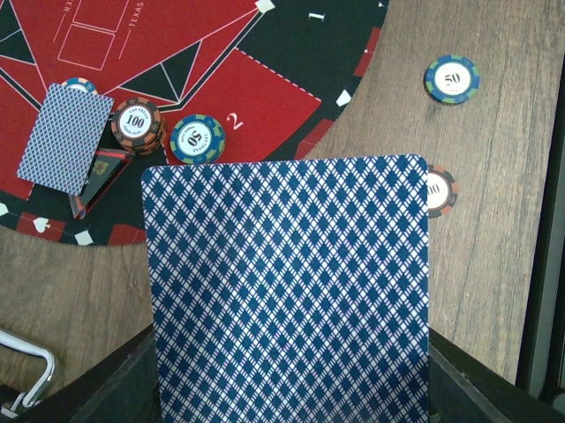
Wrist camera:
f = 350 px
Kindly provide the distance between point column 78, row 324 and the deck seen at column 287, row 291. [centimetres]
about 27.3 cm
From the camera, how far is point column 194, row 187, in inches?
about 2.9 in
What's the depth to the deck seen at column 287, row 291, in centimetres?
about 7.3 cm
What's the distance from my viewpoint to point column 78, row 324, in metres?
about 0.276 m
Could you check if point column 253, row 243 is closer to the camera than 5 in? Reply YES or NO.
YES
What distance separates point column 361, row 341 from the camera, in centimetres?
about 7.2 cm
